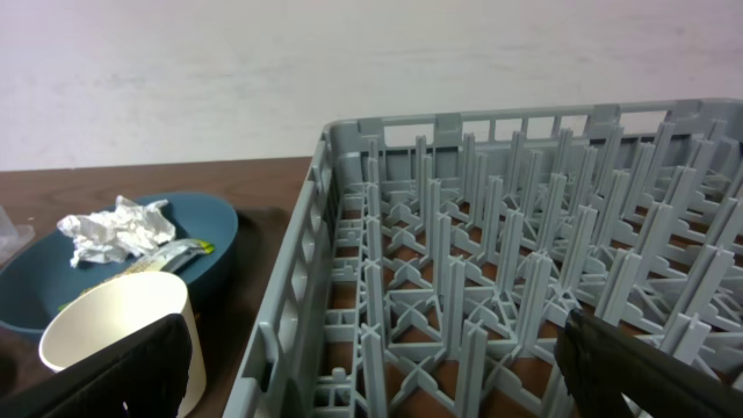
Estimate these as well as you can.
To be in line with the bowl at pixel 42,283, the fingertips should slide thirty centimetres to the left.
The forward distance from the fingertips along the tool axis to the bowl at pixel 42,283 is twenty-one centimetres.
To be level with the white cup, the gripper must still advance thirteen centimetres.
